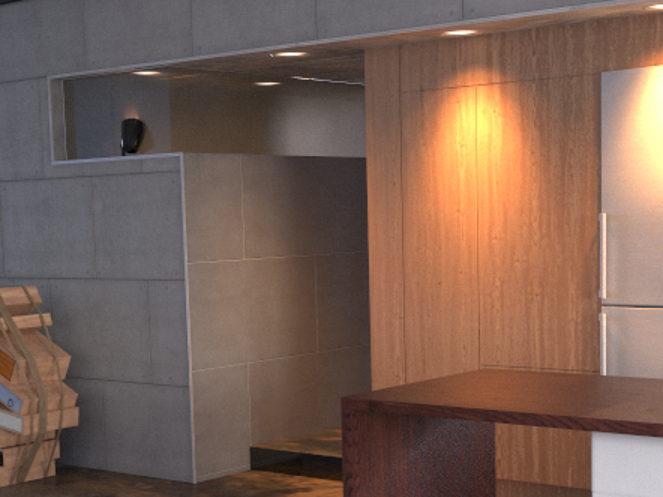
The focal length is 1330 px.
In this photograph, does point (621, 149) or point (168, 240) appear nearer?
point (621, 149)

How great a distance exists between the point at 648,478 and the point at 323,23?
3838mm

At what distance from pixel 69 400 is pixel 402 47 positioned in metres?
3.20

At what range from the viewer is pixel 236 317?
894 cm

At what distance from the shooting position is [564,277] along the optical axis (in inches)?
292

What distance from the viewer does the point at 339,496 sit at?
26.5ft

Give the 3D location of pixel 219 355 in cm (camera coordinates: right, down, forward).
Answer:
(-74, 71, 882)

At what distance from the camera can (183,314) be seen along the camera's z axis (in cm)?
861

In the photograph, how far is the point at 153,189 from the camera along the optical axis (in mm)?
8727

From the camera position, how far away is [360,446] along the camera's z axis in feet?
18.4

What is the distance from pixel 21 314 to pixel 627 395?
500cm

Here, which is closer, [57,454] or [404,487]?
[404,487]

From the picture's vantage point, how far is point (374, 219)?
8.23m

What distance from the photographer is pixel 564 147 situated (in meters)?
7.40

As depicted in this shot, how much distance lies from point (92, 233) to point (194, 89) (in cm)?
121

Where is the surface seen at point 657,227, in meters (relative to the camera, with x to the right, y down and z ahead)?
(1.70, -0.11, 6.99)

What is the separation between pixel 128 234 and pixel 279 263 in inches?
42.9

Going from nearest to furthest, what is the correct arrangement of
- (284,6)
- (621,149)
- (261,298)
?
(621,149) < (284,6) < (261,298)

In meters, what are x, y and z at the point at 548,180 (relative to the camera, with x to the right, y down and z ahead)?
(1.20, -0.37, 7.46)

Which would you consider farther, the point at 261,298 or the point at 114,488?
the point at 261,298

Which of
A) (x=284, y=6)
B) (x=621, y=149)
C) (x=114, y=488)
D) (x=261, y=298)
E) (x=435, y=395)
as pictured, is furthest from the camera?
(x=261, y=298)

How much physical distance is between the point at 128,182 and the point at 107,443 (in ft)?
5.95

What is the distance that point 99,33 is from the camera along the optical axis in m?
8.98
